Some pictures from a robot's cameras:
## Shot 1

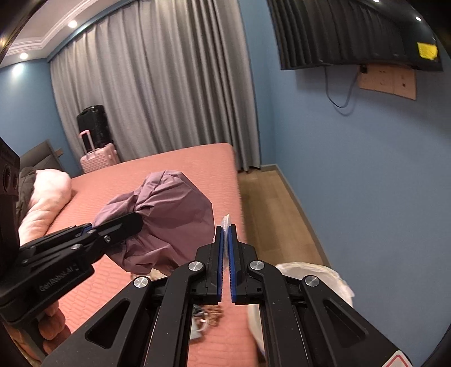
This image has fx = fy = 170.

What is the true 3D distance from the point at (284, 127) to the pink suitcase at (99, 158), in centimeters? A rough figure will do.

About 182cm.

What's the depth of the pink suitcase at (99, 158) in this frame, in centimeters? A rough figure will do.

About 146cm.

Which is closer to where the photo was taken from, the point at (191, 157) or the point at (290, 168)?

The point at (191, 157).

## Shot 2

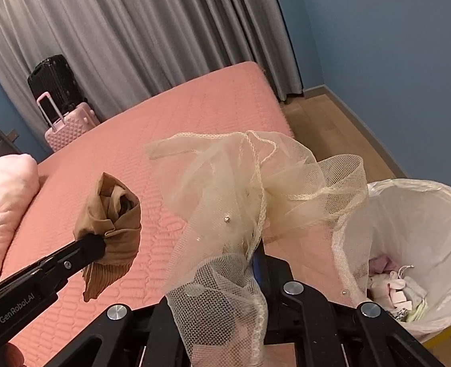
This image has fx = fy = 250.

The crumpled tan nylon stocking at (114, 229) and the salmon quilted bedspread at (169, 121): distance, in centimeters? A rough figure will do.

About 79cm.

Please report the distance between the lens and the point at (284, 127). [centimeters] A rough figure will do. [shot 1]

About 129cm.

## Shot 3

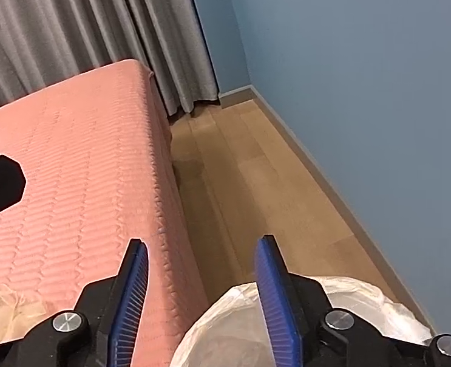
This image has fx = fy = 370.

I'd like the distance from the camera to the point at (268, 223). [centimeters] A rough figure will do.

About 119cm.

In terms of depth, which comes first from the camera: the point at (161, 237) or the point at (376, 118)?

The point at (161, 237).

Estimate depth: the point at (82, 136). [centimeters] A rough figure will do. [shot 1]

About 133cm.

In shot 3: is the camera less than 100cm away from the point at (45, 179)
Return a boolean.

True

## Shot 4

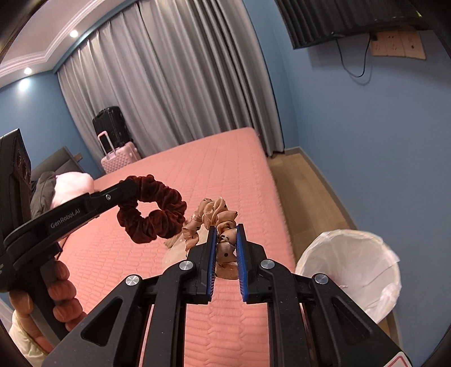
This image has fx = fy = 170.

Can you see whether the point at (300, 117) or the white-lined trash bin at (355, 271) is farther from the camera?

The point at (300, 117).

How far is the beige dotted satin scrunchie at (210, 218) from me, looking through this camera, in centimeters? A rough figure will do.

About 13cm.

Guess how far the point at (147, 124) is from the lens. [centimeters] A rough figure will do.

About 162cm.

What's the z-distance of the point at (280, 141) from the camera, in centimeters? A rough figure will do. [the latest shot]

About 168cm.

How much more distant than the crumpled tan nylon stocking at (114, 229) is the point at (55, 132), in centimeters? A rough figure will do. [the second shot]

About 139cm.

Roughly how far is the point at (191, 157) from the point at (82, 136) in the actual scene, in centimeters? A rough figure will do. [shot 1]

About 137cm.

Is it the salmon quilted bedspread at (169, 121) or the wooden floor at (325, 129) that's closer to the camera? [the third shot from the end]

The salmon quilted bedspread.

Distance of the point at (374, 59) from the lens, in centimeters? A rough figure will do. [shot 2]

About 76cm.

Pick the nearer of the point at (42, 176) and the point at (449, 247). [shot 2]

The point at (449, 247).

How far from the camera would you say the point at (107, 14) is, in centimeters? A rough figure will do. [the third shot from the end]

About 127cm.

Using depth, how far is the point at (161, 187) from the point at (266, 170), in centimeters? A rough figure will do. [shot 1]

About 176cm.

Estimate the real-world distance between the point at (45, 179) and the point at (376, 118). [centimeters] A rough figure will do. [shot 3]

About 71cm.

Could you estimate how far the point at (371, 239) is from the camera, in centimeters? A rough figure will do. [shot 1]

About 45cm.

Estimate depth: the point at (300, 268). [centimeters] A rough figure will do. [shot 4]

About 30cm.

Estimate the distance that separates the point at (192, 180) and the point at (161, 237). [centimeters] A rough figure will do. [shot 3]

About 92cm.

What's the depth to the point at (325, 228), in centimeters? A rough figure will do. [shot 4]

About 91cm.

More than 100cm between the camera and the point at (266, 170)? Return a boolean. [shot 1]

True

